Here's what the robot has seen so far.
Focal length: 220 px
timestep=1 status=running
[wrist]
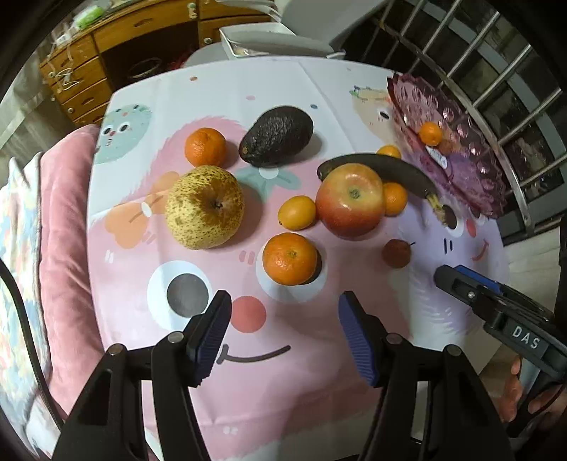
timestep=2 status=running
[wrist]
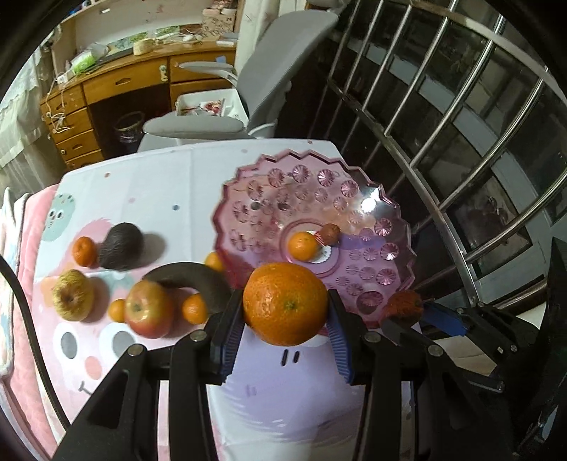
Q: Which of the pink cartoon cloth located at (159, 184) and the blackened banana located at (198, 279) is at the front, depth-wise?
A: The blackened banana, I think.
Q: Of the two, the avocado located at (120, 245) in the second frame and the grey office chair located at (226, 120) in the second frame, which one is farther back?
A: Looks like the grey office chair.
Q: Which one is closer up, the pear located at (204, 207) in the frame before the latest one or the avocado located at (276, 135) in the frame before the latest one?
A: It looks like the pear is nearer.
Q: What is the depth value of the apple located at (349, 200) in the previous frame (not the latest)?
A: 0.174 metres from the camera.
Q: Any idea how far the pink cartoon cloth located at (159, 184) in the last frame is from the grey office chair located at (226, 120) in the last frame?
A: The distance is about 0.222 metres.
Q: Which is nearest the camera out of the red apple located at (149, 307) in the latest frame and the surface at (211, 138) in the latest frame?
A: the red apple located at (149, 307) in the latest frame
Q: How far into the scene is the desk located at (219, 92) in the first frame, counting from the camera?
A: The desk located at (219, 92) in the first frame sits about 0.250 metres away.
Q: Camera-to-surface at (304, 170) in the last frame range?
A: Its depth is about 0.334 metres.
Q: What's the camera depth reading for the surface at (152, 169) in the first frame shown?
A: About 0.207 metres.
